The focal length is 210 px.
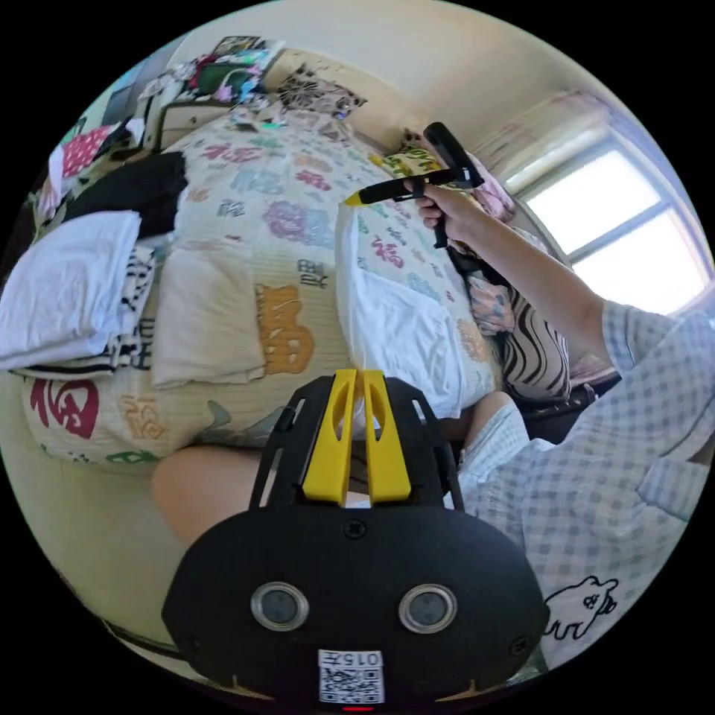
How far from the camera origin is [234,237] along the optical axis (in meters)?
0.28

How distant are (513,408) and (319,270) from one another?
615 mm

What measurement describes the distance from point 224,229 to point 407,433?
41.9cm

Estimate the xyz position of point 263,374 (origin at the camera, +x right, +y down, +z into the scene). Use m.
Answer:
(-0.122, 0.012, 0.246)

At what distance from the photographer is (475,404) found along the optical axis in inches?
22.53

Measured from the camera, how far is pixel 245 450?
0.25 metres

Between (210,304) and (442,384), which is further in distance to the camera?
(442,384)

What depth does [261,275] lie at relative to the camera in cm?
29.5

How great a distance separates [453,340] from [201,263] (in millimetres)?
571

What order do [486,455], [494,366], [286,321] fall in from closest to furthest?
[286,321] < [486,455] < [494,366]

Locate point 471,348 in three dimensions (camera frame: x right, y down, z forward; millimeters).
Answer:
(341, -49, 591)

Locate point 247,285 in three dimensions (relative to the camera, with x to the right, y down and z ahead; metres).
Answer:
(-0.158, -0.111, 0.256)

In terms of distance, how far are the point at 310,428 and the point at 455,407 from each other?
485mm

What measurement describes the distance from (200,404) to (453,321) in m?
0.63

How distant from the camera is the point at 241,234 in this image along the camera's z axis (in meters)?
0.29

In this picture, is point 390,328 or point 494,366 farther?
point 494,366

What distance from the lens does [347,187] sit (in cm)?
54.6

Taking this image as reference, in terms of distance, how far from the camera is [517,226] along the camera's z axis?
957mm

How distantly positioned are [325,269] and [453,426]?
1.756 ft

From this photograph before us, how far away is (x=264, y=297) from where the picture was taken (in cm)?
28.8

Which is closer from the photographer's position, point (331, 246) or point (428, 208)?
point (428, 208)

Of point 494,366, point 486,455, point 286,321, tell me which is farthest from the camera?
point 494,366

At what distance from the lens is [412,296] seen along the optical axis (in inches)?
19.19
